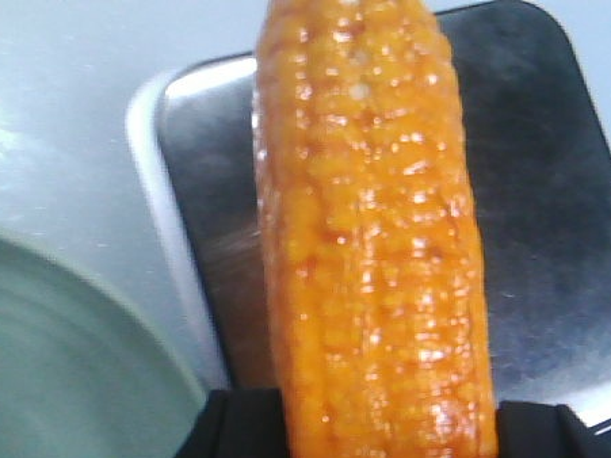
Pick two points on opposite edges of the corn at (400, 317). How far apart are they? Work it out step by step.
Actual size ≈ 3.4 cm
Endpoints: (271, 330), (486, 310)
Size in pixels = √((486 - 271)² + (330 - 310)²) = 216 px
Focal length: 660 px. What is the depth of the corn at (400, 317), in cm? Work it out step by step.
Distance from the camera = focal length × actual size / size in pixels = 660 × 3.4 / 216 = 10.4 cm
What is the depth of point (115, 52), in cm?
22.1
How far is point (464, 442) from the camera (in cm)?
10.1
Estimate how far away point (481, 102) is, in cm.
20.9
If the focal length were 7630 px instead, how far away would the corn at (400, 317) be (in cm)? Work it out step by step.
Distance from the camera = focal length × actual size / size in pixels = 7630 × 3.4 / 216 = 120.1 cm
